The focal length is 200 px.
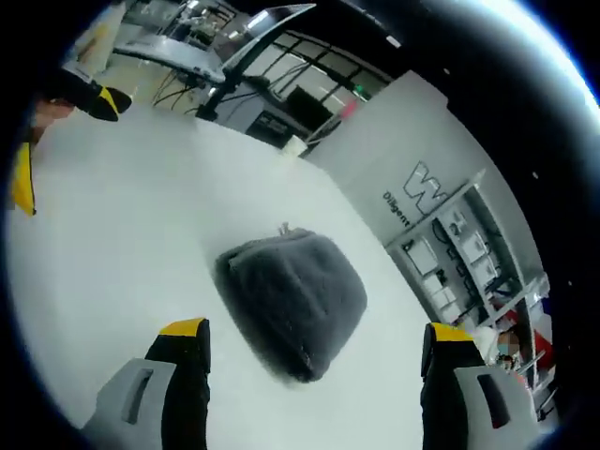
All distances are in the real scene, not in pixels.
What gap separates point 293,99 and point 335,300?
343.2cm

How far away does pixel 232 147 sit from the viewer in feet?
1.39

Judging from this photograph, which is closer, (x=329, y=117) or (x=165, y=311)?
(x=165, y=311)

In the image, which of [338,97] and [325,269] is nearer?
[325,269]

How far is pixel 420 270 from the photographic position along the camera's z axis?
6.831 feet

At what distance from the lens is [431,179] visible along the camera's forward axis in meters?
2.20

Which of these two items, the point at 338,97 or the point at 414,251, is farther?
the point at 338,97

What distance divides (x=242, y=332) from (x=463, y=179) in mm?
2900

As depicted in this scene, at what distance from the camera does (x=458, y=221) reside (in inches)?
67.20

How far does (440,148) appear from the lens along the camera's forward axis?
6.789 ft

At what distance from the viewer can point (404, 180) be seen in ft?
7.74

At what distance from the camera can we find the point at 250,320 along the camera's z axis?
0.19 metres

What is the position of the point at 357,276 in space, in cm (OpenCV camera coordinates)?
(7.5, 6.7, 30.5)

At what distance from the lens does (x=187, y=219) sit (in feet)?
0.69

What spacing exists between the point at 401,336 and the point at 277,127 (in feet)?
7.38

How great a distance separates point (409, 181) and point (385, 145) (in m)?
0.58

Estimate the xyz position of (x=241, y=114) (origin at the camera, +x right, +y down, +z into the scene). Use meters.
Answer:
(-0.747, -1.287, 1.771)
